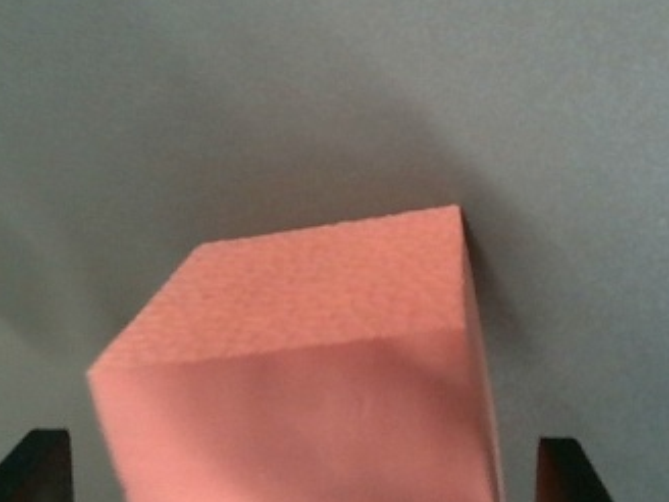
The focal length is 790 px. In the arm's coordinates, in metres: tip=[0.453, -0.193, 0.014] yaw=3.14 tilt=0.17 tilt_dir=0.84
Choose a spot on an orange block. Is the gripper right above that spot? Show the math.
Orange block: at (311, 447)
Spot straight below the gripper: (305, 477)
Gap right in the picture ≈ 0.008 m
Gap up in the picture ≈ 0.030 m
Picture right, in the arm's axes = (cos(yaw), sin(yaw)) = (cos(3.14), sin(3.14)) = (-1.000, 0.002)
Picture up, in the arm's axes = (-sin(yaw), cos(yaw)) = (-0.002, -1.000)
Move = gap right × picture right + gap up × picture up = 0.008 × (-1.000, 0.002) + 0.030 × (-0.002, -1.000) = (-0.008, -0.030) m
Goal = tip + move = (0.453, -0.193) + (-0.008, -0.030) = (0.445, -0.223) m
Length of the move = √((-0.008)² + (-0.030)²) = 0.031 m
Lined up (within 0.02 m)? 0.031 ≥ 0.02, so no
